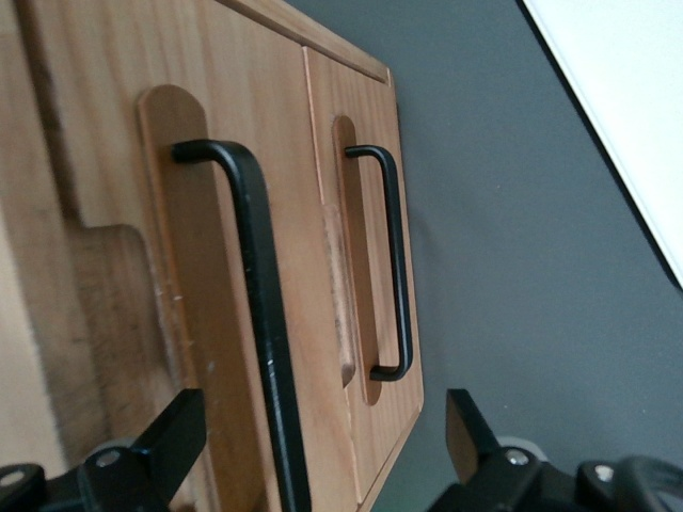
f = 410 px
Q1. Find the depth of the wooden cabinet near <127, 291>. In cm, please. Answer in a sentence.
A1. Seen from the camera, the wooden cabinet near <127, 291> lies at a depth of 14.0 centimetres.

